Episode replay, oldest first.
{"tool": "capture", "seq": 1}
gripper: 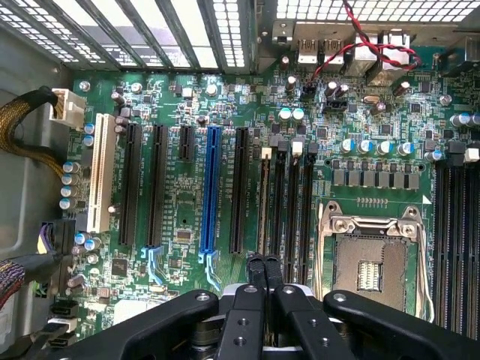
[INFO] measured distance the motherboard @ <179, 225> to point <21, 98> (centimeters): 12.5
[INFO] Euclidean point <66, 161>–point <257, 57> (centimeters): 16.5
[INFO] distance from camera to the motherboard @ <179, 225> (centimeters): 22.1
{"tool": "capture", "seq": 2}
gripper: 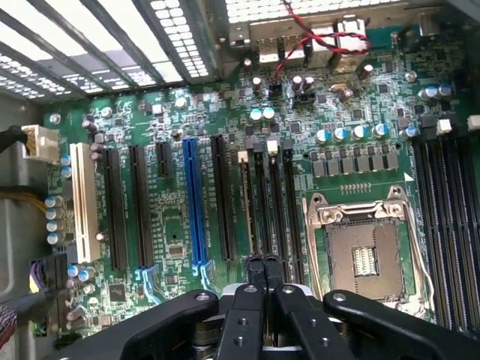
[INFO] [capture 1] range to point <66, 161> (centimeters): 22.7
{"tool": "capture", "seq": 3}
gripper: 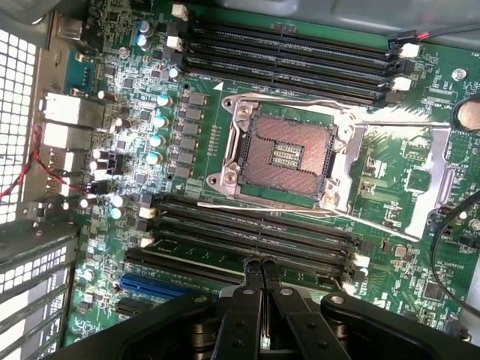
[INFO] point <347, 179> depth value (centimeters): 19.3
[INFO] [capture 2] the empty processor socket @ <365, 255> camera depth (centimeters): 20.9
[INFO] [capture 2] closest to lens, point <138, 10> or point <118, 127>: point <138, 10>
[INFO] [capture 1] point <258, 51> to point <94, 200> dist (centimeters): 16.0
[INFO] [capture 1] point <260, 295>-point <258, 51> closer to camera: point <260, 295>
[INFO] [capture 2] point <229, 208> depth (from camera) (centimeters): 21.0
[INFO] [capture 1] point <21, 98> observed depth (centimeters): 16.4
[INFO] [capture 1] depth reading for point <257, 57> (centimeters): 21.2
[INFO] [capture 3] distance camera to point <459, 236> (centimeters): 19.9
